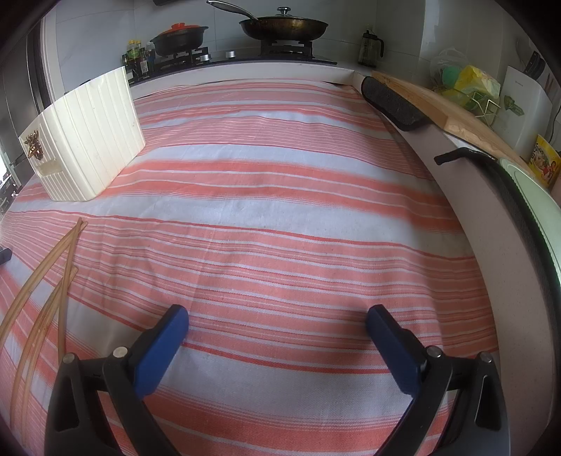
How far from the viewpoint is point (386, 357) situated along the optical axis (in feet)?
0.248

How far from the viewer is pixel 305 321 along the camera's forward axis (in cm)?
10.6

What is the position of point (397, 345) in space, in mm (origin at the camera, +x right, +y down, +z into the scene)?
(48, 41, 68)

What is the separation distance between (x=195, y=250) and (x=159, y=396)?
3.66 inches

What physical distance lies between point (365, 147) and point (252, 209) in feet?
0.535

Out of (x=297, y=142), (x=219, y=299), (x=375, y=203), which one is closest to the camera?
(x=219, y=299)

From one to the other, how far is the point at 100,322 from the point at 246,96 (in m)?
0.416

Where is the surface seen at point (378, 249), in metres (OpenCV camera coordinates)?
(0.068, 0.005, 0.132)

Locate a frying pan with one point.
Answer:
(284,26)

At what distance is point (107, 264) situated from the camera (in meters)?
0.125

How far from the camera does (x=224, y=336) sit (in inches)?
3.97

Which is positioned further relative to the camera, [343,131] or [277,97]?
[277,97]

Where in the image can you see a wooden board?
(452,105)

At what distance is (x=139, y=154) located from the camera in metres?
0.217

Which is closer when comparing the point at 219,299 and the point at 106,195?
the point at 219,299

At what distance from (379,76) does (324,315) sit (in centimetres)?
44.0

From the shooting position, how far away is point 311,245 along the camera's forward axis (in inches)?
5.30

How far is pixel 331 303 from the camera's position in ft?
0.367

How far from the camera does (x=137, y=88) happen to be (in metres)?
0.430
